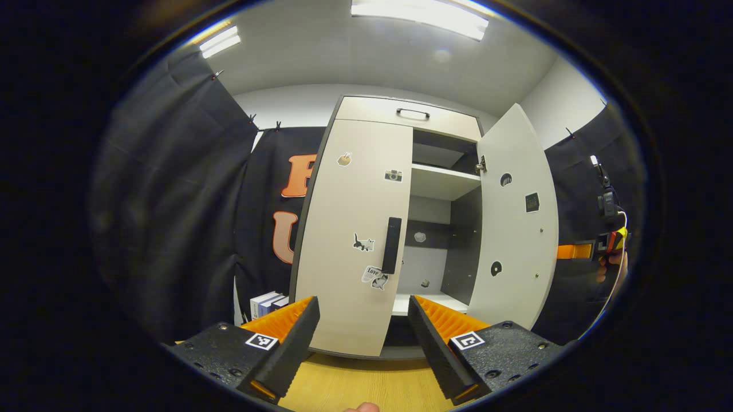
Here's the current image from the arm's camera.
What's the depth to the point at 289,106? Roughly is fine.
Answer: 72 in
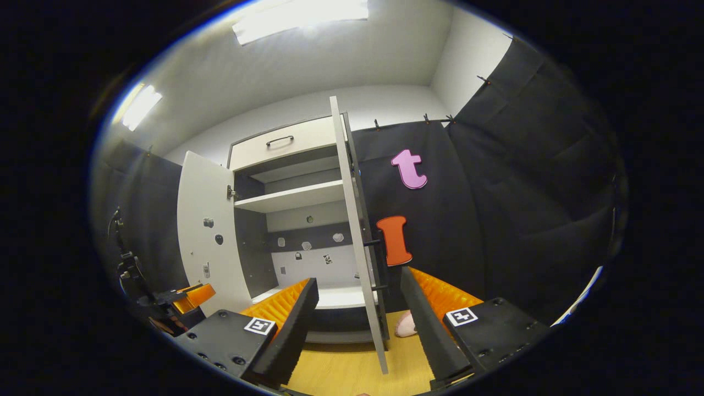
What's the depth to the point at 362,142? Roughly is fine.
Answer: 39 in
